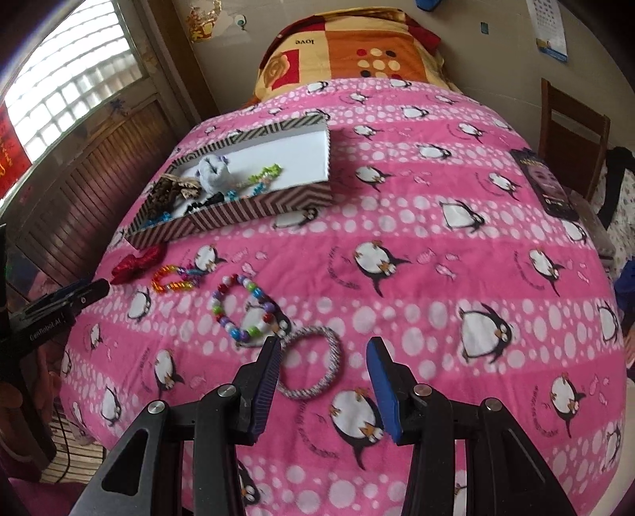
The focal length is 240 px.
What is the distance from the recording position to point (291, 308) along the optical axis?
0.705 ft

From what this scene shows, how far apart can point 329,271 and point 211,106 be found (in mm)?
951

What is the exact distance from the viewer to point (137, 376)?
20.3cm

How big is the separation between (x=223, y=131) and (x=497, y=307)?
63.9 centimetres

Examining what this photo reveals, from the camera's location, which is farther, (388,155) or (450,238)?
(388,155)

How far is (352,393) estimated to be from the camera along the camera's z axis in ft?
0.54

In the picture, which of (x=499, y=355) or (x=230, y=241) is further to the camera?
(x=230, y=241)

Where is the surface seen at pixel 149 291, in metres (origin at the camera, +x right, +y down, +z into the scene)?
(-0.225, 0.013, 0.266)

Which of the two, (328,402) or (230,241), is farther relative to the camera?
(230,241)

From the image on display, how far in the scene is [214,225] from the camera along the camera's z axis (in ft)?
0.95

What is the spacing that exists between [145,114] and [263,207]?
0.68 meters

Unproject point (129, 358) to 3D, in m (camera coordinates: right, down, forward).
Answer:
(-0.229, 0.092, 0.218)

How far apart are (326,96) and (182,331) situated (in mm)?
536

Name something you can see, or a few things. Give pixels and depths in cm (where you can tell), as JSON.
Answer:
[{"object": "chair", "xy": [571, 131]}, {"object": "dark booklet", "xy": [543, 183]}, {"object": "orange quilt", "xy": [353, 47]}, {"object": "orange bead bracelet", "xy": [174, 280]}, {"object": "striped box", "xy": [238, 210], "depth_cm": 26.9}, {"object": "red bow", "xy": [135, 261], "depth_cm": 27.9}]

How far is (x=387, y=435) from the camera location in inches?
5.65

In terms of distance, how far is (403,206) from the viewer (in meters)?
0.25

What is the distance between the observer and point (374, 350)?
104 mm

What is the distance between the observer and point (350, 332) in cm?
19.2
